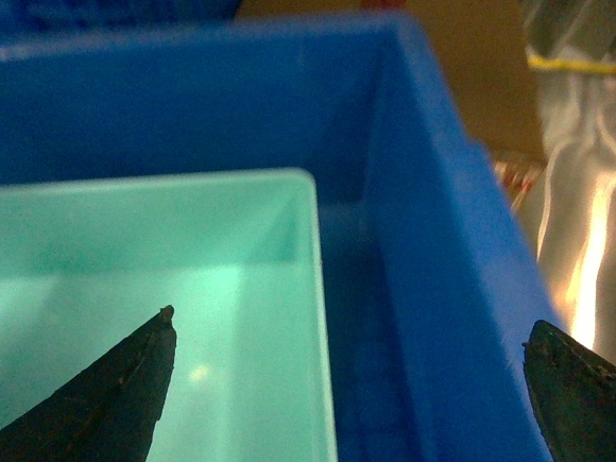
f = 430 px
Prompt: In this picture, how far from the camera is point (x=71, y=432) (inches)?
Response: about 2.5 in

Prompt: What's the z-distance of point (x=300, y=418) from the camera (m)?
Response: about 0.267 m

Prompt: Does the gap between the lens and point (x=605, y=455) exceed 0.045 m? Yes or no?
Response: yes

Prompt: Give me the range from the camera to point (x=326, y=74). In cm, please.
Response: about 27.5 cm

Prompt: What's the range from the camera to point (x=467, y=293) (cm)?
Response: about 15.7 cm

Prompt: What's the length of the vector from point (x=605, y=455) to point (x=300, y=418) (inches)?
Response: about 8.5 in

